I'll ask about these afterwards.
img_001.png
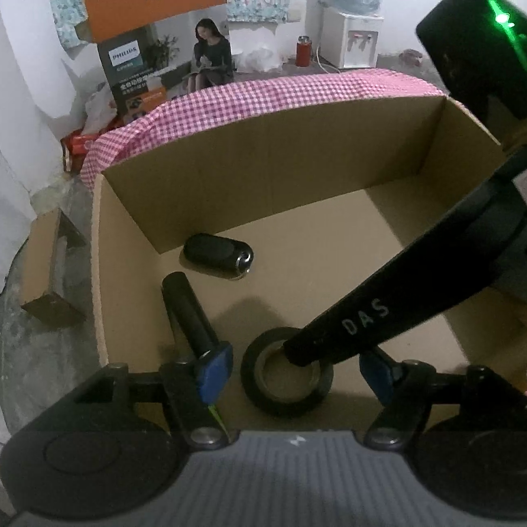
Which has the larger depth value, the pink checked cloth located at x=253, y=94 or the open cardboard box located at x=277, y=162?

the pink checked cloth

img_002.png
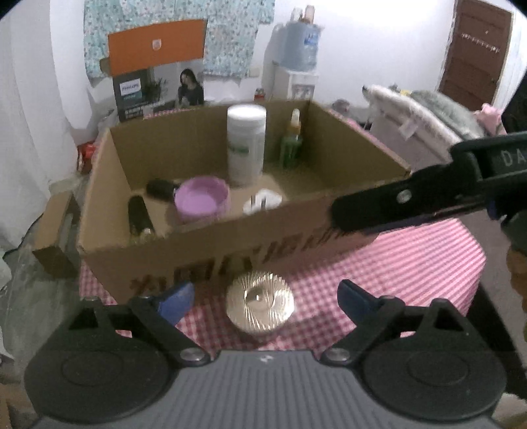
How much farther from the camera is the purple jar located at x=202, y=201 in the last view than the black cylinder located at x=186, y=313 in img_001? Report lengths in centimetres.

9.5 cm

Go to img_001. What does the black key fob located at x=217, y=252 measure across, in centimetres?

~3.1 cm

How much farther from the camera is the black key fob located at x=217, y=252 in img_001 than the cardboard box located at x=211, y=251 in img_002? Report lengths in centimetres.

7.8 cm

